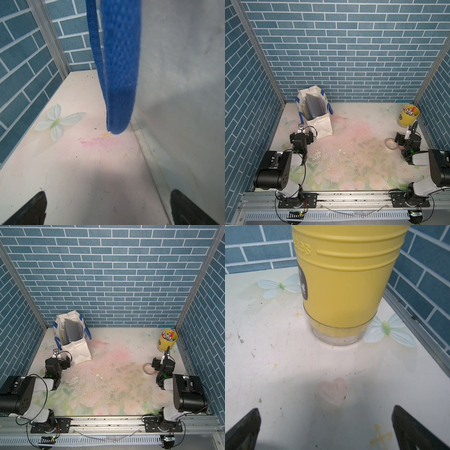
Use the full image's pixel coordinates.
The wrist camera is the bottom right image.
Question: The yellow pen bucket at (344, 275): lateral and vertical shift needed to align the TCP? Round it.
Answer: 2 cm to the right and 8 cm up

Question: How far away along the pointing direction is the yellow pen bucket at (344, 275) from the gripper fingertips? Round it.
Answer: 7 cm

